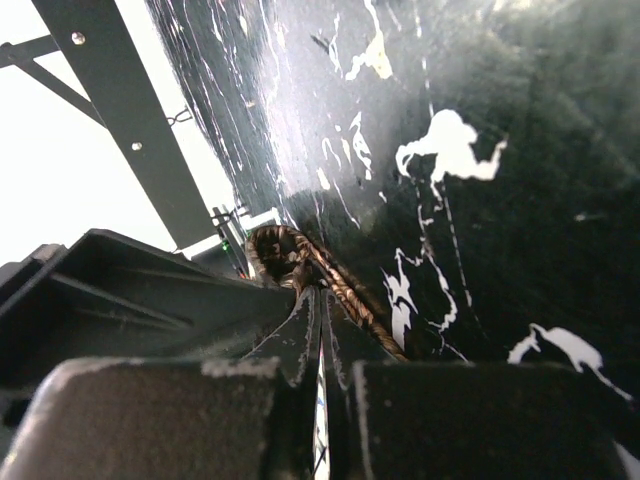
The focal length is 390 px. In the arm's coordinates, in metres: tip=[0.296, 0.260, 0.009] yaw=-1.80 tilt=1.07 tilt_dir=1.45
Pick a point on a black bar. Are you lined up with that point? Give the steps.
Black bar: pixel (107, 67)
Where the gripper would land, going straight down: (321, 294)
Gap right in the image ≈ -0.276 m
Gap up in the image ≈ -0.038 m (measured parallel to the ground, though from here the point appears above the landing spot)
Image right, in the arm's axes = (cos(yaw), sin(yaw)) = (cos(-1.80), sin(-1.80)) = (-0.227, -0.974)
Image up, in the arm's axes = (-sin(yaw), cos(yaw)) = (0.974, -0.227)
Move = gap right · image right + gap up · image up = -0.276 · (-0.227, -0.974) + (-0.038) · (0.974, -0.227) = (0.026, 0.277) m
Goal = tip + move = (0.296, 0.260) + (0.026, 0.277) = (0.322, 0.537) m
Distance to move = √(0.026² + 0.277²) = 0.278 m
Lined up (within 0.02 m)? 0.278 ≥ 0.02, so no
